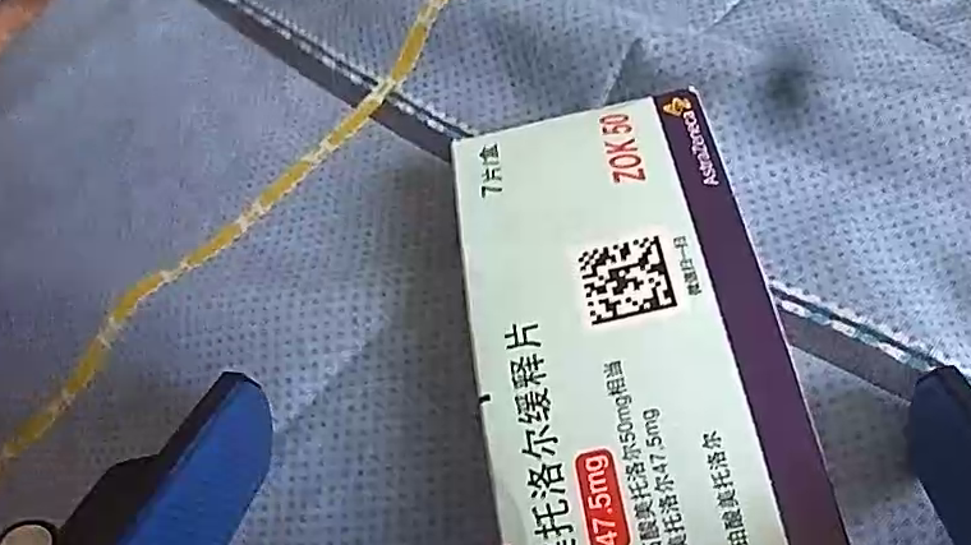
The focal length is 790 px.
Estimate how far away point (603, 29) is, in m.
0.165
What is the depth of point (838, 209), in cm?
13.7
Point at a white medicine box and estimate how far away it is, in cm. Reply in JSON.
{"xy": [652, 437], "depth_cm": 9.9}
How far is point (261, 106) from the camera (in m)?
0.173
